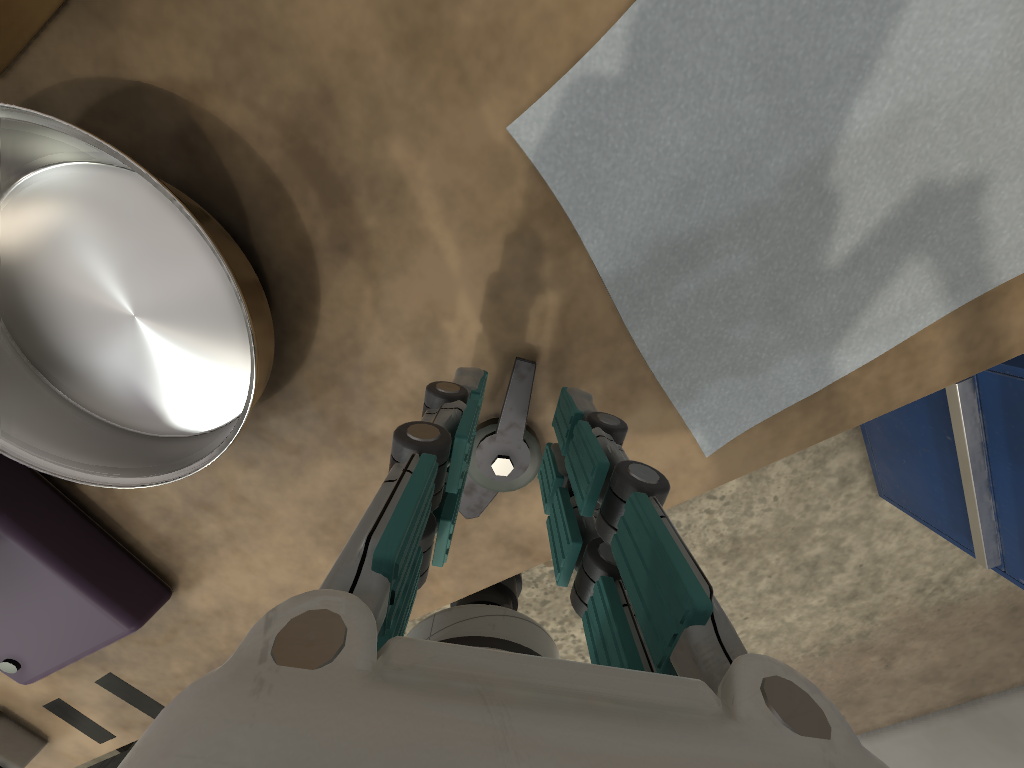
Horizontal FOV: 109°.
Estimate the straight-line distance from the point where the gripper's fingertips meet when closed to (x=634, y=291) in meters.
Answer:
0.099

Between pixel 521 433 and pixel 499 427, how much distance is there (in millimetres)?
12

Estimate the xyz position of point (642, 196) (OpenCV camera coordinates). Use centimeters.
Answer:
(6.0, -8.6, 16.6)

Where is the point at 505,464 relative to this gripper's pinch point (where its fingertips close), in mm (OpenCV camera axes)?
(-4, 17, 48)

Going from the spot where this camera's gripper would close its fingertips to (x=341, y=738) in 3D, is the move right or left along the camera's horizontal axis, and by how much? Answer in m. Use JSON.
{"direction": "left", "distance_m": 0.017}

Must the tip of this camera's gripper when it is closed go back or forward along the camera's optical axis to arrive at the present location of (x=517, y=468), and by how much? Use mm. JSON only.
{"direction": "forward", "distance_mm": 53}

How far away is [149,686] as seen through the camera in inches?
10.85

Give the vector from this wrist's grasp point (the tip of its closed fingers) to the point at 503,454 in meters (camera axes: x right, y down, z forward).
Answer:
(-0.006, 0.012, 0.050)

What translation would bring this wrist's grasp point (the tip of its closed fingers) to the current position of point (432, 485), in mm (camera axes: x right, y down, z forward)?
(-19, -3, -62)

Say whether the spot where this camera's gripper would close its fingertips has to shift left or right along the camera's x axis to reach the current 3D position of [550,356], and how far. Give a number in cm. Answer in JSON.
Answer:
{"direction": "right", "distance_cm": 1.9}

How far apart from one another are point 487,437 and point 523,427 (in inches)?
0.78

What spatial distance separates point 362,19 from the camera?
0.478 feet

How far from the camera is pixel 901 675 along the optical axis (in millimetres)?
1577

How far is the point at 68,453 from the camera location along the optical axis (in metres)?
0.173

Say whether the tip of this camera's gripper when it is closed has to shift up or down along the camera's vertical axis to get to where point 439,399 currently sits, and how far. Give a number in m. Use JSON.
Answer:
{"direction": "up", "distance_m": 0.021}

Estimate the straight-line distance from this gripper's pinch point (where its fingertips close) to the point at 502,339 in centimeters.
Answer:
6.5

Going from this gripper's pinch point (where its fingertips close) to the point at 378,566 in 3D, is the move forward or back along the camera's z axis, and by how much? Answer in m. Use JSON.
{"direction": "back", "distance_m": 0.088}

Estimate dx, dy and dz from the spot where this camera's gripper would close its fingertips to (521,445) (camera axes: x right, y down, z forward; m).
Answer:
(0.004, 0.007, 0.048)

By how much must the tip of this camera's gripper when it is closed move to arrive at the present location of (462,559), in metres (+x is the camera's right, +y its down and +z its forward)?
(-0.033, 0.088, 0.090)

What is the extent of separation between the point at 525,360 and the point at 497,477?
2.69 inches
